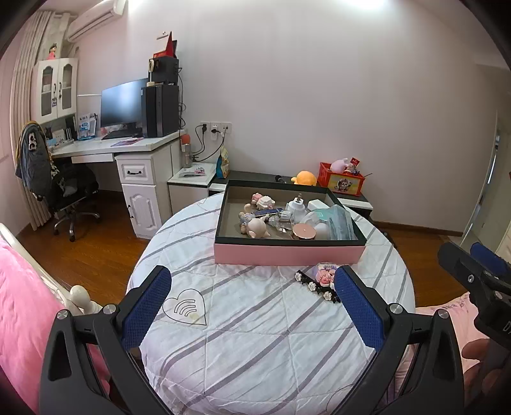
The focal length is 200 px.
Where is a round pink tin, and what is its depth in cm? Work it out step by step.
Position in the image: (303, 230)
Opposite edges: (292, 231), (316, 232)
Apparent span = √((316 − 292)² + (232 − 231)²) = 24 px
Physical span ≈ 4.4 cm
Distance from the camera = focal length × physical span / apparent span = 200 × 4.4 / 24 = 36.7 cm
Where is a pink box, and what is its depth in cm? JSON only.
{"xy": [287, 253], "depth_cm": 32.7}
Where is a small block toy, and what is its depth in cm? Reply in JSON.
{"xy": [263, 200], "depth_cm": 47.6}
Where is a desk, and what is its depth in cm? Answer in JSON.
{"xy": [127, 147], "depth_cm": 99.7}
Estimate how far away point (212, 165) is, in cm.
150.2
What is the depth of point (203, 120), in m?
1.40
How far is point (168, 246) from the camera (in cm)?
35.1
